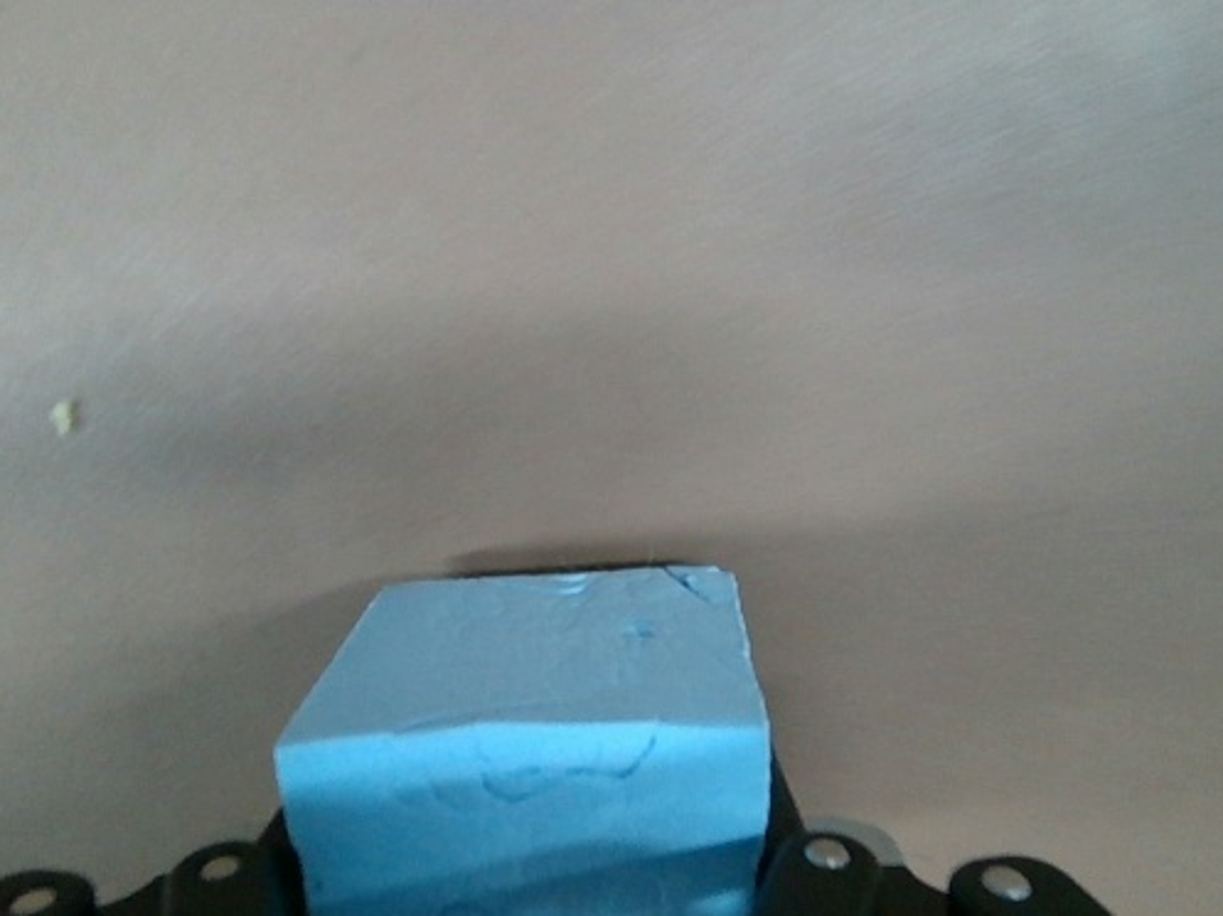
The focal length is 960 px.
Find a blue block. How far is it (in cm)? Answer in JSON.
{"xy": [522, 764], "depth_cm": 11.6}
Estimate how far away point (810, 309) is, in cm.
16.9
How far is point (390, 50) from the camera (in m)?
0.163
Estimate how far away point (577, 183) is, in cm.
16.6
